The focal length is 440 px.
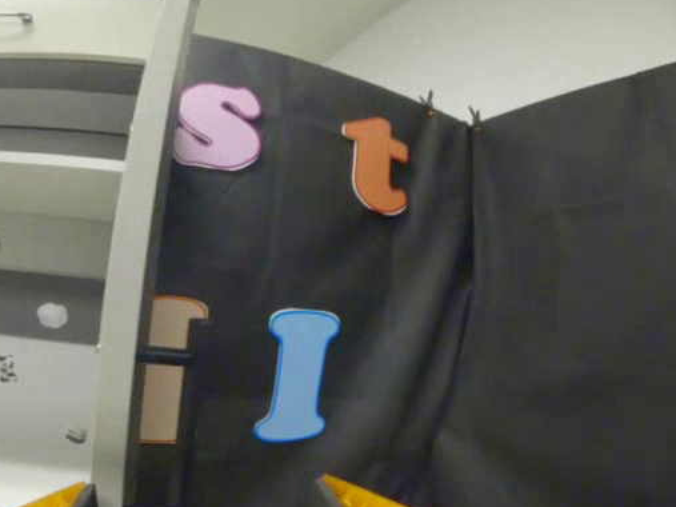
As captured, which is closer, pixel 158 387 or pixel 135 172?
pixel 135 172

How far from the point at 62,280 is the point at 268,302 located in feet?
1.31

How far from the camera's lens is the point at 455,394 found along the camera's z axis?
3.197ft

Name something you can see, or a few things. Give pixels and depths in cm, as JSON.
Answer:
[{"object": "black cloth wall", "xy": [544, 354], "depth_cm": 83.7}]

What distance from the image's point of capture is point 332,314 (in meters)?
0.89

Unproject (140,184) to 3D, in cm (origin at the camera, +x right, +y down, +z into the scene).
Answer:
(-9.0, -3.9, 18.2)

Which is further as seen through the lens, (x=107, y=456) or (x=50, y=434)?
(x=50, y=434)

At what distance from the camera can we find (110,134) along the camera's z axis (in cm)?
66.4

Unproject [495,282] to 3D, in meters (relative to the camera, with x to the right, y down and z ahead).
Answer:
(0.383, 0.064, 0.980)

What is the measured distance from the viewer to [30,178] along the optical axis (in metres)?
0.42

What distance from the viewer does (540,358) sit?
84.0cm

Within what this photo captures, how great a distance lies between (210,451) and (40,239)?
582 millimetres

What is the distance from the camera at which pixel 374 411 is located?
2.944 ft

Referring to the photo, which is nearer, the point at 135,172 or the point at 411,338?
the point at 135,172

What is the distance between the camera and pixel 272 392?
819 millimetres

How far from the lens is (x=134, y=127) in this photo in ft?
0.61

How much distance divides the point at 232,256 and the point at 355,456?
1.893 ft

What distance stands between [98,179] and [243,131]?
453mm
